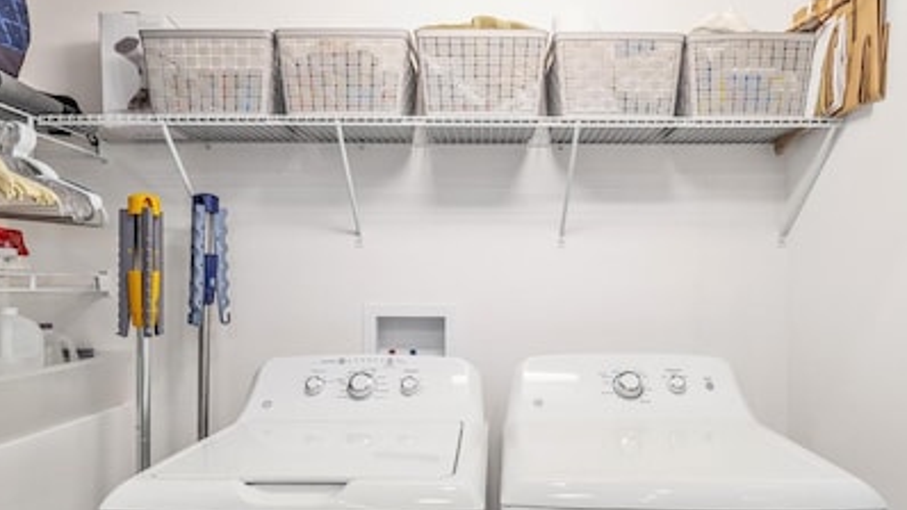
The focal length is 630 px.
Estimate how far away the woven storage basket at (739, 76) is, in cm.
169.1
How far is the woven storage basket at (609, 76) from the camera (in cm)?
167.5
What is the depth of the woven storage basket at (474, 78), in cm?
166.0
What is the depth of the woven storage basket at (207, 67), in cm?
166.5
